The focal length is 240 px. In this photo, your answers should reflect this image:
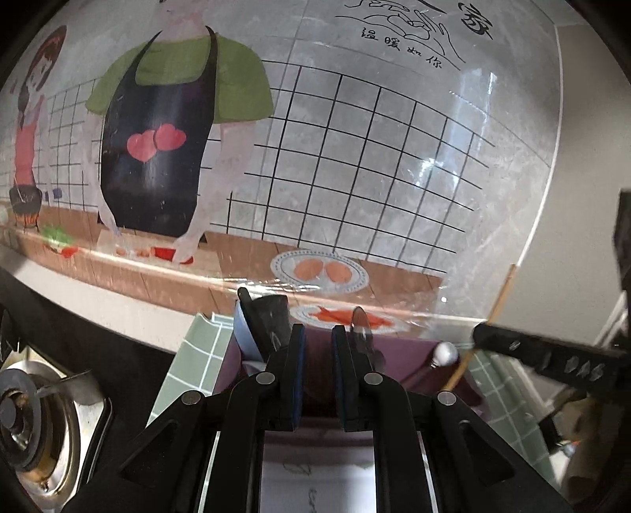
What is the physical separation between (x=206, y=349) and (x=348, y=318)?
0.180 metres

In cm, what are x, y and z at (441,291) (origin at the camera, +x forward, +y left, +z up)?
(31.1, -17.7, -3.5)

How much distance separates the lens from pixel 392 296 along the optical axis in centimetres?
30.7

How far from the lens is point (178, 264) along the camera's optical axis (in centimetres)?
27.1

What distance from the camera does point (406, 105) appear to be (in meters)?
0.198

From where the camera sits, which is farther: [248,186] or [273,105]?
[248,186]

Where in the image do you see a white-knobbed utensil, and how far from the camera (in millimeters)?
(445, 353), 180 millimeters

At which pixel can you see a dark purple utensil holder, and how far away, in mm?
[402, 355], 194 mm

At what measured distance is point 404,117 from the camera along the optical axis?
0.204m

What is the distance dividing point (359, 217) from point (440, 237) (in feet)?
0.360

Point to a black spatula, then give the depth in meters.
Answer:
[268,320], 0.150 meters

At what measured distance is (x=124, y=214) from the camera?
0.233 m

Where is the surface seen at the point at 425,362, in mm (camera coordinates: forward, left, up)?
(195, -100, -88)

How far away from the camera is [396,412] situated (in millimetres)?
61

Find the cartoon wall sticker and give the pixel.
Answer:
[157,138]

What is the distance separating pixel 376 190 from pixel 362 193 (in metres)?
0.015

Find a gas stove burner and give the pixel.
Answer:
[23, 414]

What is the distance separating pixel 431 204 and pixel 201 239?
0.270 metres

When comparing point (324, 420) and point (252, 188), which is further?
point (252, 188)

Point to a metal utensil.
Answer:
(361, 323)

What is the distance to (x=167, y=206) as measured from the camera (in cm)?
23.6

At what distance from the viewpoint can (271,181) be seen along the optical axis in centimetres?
23.4

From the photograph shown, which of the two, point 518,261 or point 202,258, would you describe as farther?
point 518,261
